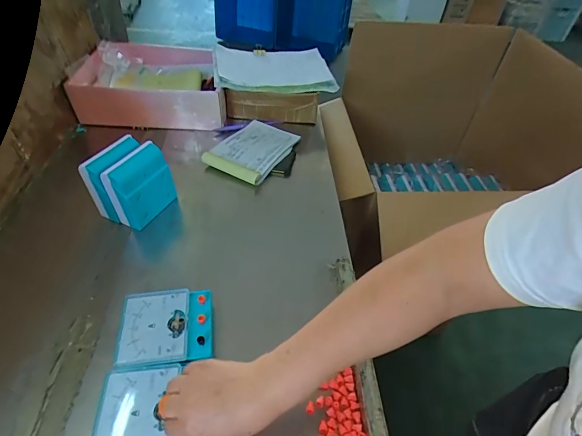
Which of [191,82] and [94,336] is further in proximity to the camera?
[191,82]

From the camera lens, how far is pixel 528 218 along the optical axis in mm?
266

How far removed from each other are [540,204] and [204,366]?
320 millimetres

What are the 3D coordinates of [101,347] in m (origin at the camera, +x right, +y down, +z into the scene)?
(-0.250, 0.171, 0.480)

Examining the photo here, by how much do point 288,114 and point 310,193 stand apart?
0.246 meters

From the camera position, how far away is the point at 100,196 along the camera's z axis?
0.610 metres

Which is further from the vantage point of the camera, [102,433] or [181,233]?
[181,233]

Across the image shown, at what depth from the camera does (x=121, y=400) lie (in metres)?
0.404

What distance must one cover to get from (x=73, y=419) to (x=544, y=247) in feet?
1.658

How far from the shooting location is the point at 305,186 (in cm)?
76.2

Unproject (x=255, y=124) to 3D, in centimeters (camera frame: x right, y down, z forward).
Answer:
(-8.4, -21.9, 85.4)

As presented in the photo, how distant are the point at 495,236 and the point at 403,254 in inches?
3.78

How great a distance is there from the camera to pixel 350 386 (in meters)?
0.458

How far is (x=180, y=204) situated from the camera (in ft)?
2.287

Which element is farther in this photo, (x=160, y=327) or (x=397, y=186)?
(x=397, y=186)

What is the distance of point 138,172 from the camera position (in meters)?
0.594

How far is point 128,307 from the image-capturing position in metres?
0.482

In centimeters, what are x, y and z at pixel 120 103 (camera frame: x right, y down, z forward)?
(-38.0, -25.4, 81.0)

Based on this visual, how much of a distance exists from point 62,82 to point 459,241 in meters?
0.843

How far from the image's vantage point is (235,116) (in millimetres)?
911

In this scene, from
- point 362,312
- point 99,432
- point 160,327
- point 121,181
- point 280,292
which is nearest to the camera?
point 362,312

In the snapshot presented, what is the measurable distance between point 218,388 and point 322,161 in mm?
599

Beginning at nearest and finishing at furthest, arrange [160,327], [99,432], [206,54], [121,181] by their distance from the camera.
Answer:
[99,432], [160,327], [121,181], [206,54]
